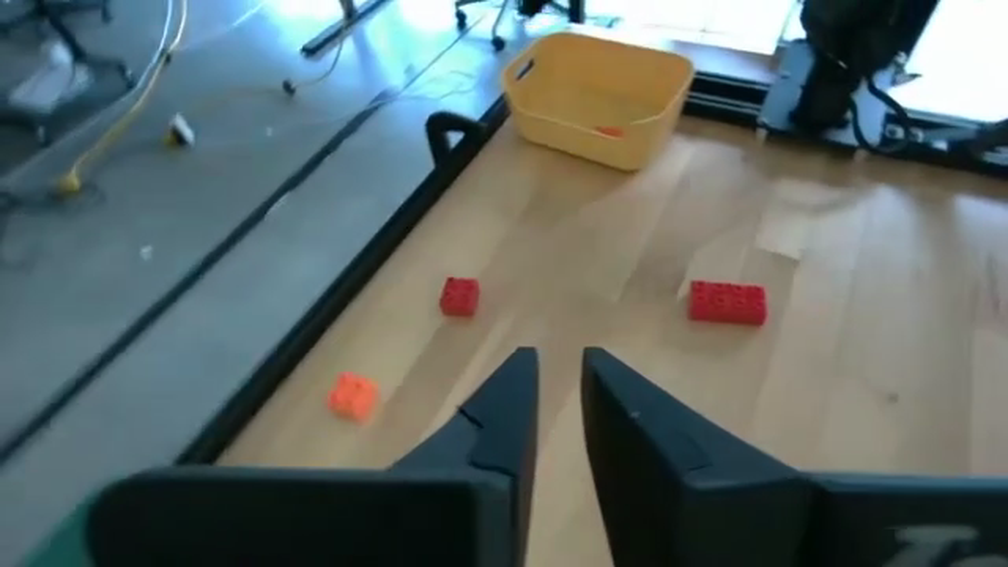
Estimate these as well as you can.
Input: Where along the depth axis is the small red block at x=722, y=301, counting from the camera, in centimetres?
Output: It's about 45.8 cm away.
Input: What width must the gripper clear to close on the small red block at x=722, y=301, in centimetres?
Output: About 3.5 cm.
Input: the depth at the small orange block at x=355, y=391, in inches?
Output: Somewhere near 17.2 in.
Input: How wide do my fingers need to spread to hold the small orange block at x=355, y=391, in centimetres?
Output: About 3.8 cm.
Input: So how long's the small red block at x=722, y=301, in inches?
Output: Approximately 2.5 in.
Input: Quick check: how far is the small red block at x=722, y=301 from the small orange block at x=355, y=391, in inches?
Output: Roughly 13.1 in in a straight line.
